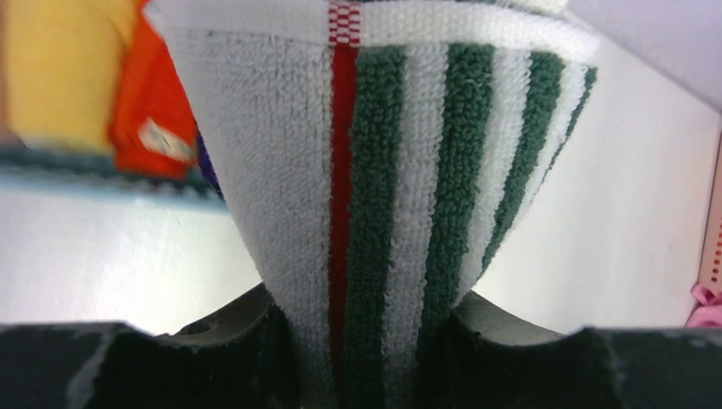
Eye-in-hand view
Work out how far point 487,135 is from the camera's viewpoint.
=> About 63 mm.
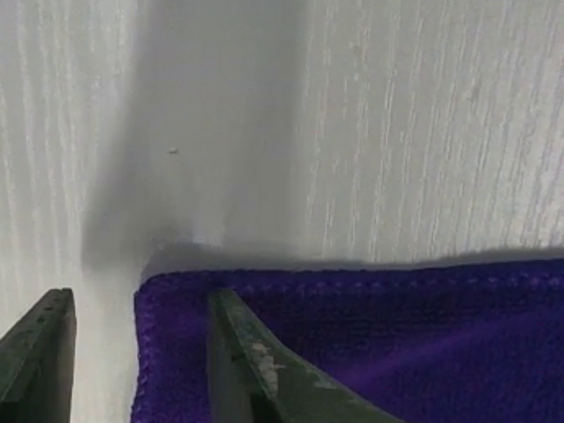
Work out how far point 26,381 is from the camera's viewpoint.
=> About 88 mm.
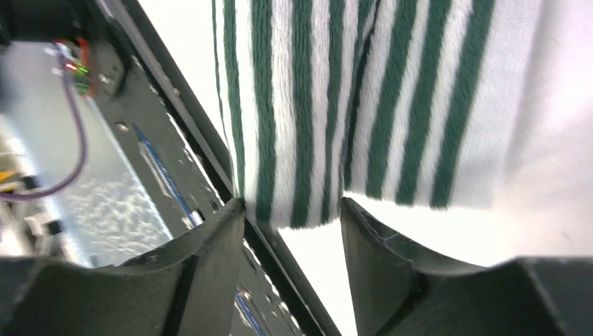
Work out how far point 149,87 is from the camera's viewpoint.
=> About 296 mm.
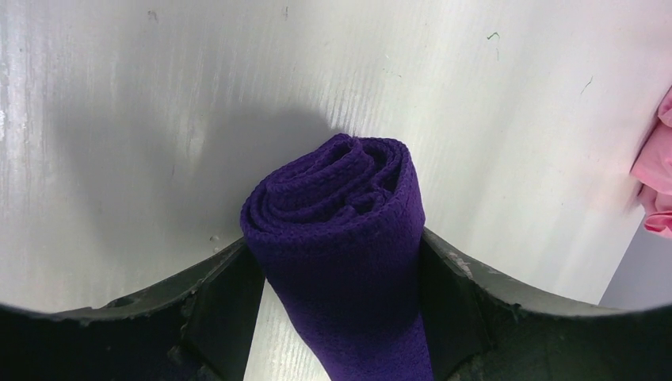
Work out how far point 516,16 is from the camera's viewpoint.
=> About 189 mm.
